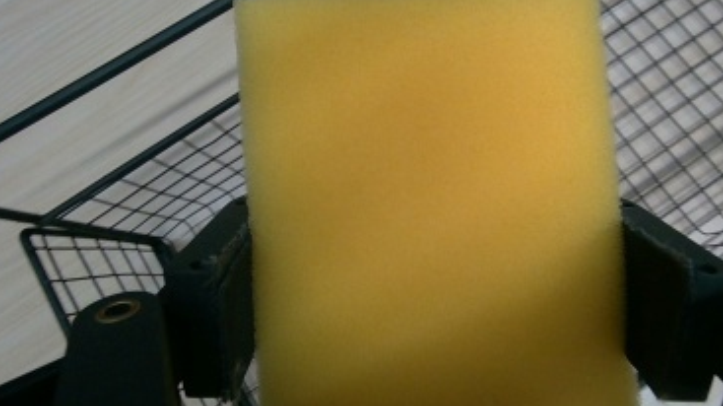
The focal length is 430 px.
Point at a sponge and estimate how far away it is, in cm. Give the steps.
Position in the image: (430, 196)
Opposite edges: (251, 220), (616, 196)
Apparent size = √((616 - 251)² + (220 - 196)²) = 366 px
Physical size ≈ 6.7 cm
Depth = focal length × physical size / apparent size = 430 × 6.7 / 366 = 7.9 cm
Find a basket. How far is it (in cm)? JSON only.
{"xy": [702, 99], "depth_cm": 21.7}
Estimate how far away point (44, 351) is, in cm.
21.5
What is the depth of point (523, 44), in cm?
7.6
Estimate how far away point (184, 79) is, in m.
0.237
